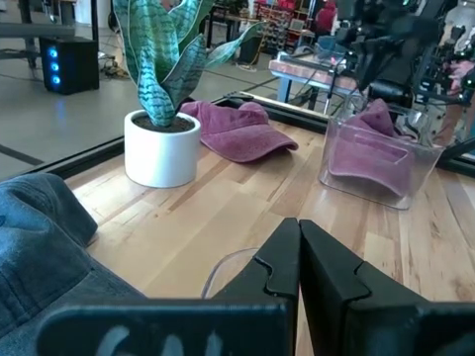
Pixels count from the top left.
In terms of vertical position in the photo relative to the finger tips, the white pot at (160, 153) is further up.
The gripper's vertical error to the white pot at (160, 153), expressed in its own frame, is 0.048 meters down.
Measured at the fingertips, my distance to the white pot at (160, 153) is 0.328 meters.
